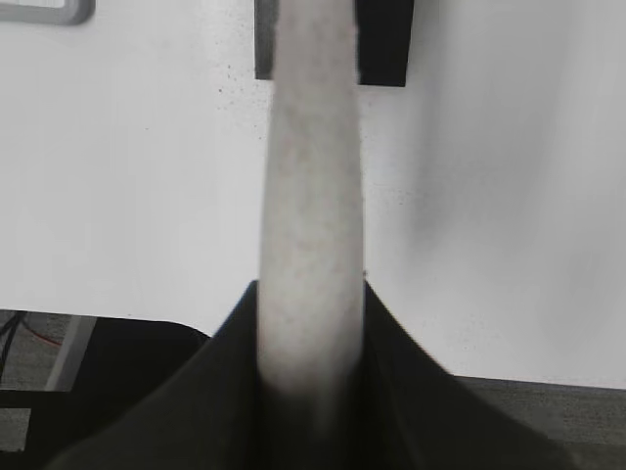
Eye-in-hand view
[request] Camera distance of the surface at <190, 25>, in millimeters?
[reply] 249
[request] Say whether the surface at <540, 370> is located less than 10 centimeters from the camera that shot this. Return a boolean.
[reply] false
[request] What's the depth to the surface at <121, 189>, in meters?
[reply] 0.287
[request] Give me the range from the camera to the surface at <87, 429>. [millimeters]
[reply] 519
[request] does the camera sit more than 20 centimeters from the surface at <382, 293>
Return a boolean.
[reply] true
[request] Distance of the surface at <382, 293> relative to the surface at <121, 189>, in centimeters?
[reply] 17.1
